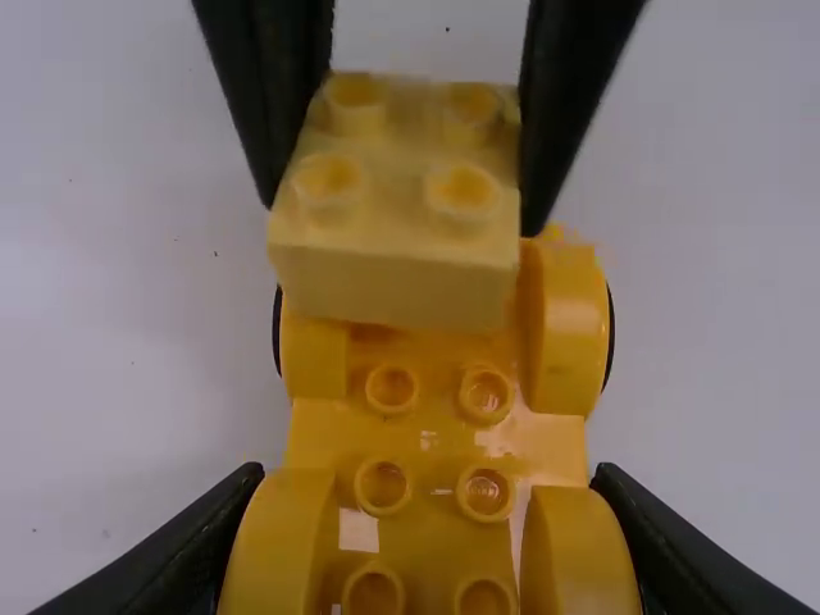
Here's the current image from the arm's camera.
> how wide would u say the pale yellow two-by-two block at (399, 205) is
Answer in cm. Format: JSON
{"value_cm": 3.2}
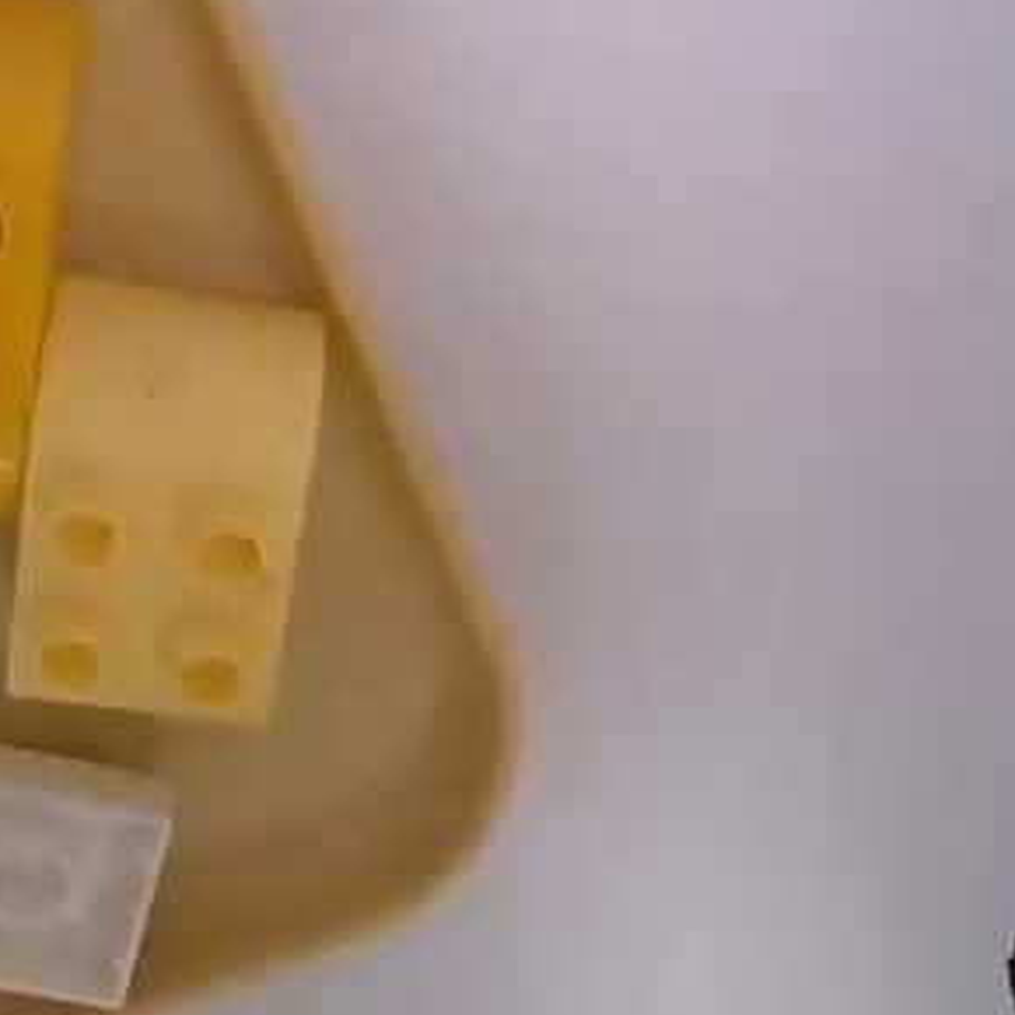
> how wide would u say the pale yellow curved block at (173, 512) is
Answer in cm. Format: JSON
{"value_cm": 3.1}
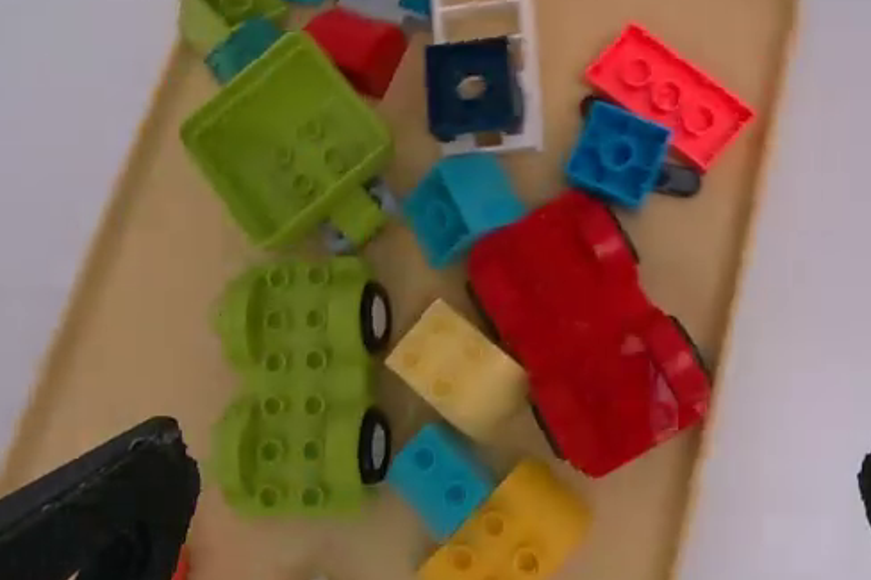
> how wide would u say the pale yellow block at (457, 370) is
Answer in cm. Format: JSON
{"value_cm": 3.2}
